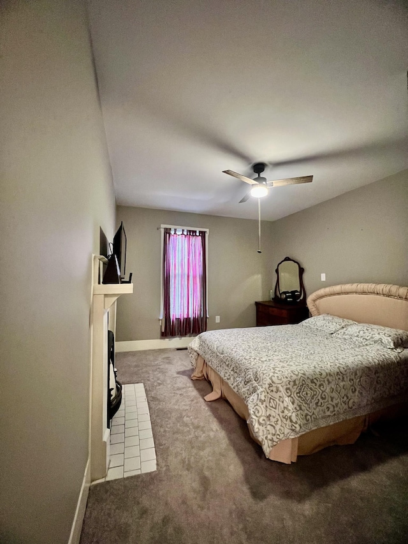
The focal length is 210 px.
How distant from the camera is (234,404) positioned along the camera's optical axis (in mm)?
2037

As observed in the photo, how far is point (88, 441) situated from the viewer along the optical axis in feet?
4.17

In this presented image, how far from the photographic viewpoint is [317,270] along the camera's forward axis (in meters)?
3.61

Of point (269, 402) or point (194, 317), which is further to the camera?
point (194, 317)

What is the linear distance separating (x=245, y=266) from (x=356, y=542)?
12.5 ft

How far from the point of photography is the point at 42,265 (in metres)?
0.61

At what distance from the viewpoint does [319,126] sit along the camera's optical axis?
1.80 meters

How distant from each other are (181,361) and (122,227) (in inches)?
93.8

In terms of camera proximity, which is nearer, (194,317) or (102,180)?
(102,180)

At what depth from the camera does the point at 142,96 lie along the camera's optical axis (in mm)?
1515

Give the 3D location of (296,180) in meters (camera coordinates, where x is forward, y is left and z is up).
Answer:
(2.27, -1.01, 0.99)

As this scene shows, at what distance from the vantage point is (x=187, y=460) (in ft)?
4.90

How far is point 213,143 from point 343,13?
1.15 meters

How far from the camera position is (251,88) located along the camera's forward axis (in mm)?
1450

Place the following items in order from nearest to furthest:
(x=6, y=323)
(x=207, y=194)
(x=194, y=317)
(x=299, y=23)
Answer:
(x=6, y=323) < (x=299, y=23) < (x=207, y=194) < (x=194, y=317)

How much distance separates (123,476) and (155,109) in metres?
2.63

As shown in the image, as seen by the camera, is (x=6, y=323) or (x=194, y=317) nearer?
(x=6, y=323)

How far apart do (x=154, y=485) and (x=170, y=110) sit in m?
2.63

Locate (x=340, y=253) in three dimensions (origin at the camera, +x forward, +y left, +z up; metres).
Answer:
(3.22, -2.10, 0.28)

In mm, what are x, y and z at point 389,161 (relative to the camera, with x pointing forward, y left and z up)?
(2314, -2059, 1229)

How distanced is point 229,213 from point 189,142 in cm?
230

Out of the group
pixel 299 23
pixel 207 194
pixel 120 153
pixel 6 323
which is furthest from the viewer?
pixel 207 194

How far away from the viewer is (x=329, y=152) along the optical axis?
7.16ft
